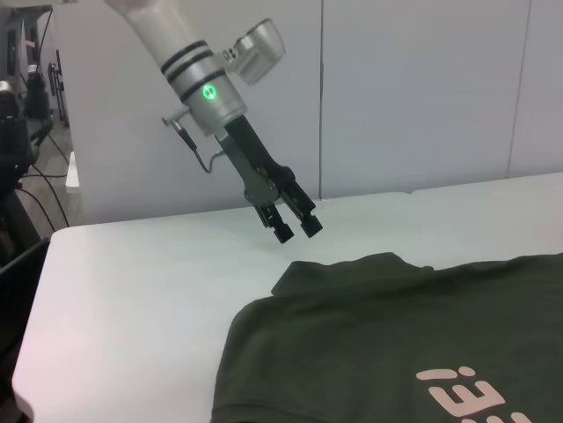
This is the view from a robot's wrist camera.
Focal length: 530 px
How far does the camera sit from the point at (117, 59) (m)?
0.81

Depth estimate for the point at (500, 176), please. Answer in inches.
42

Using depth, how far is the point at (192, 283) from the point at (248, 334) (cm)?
15

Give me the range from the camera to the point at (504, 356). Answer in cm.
50

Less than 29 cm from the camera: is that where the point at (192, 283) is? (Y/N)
N.

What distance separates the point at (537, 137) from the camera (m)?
1.04

